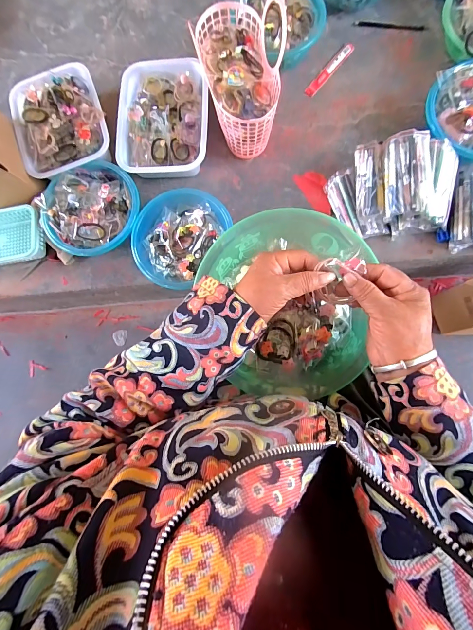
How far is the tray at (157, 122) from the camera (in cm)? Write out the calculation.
Edge pixels: (161, 59), (161, 178)
Physical span ≈ 28.9 cm
Span in the image = 178 - 59 = 119 px
Focal length ≈ 300 px
Distance = focal length * physical span / span in the image = 300 * 28.9 / 119 = 72.9 cm
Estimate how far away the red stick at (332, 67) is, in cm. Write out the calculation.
Edge pixels: (352, 44), (306, 95)
Physical span ≈ 17.3 cm
Span in the image = sqrt((352 - 306)^2 + (95 - 44)^2) = 69 px
Distance = focal length * physical span / span in the image = 300 * 17.3 / 69 = 75.2 cm
